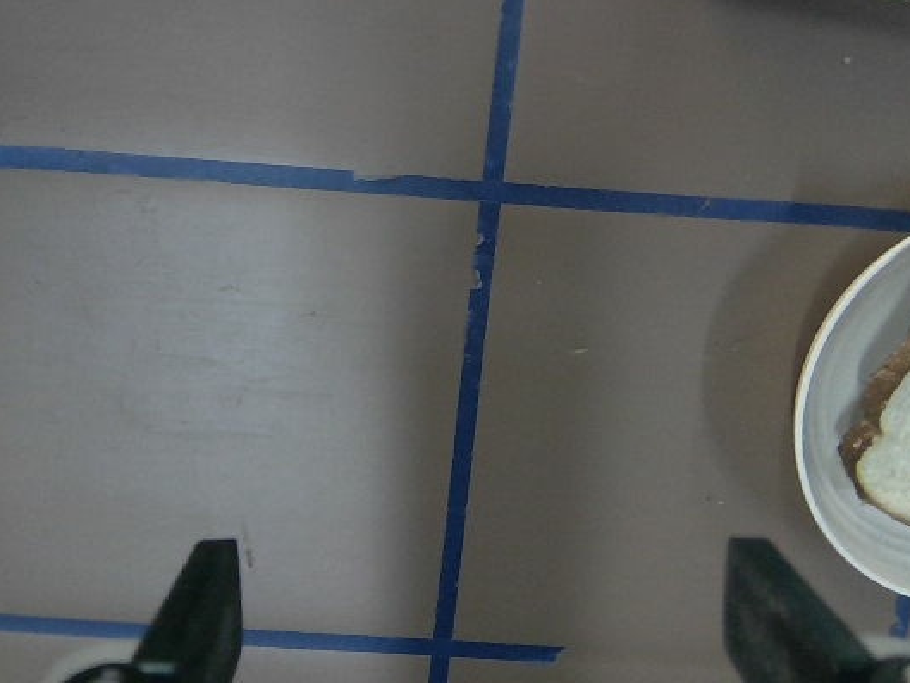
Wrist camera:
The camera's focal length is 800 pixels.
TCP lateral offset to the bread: Right: 21 cm.
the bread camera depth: 37 cm.
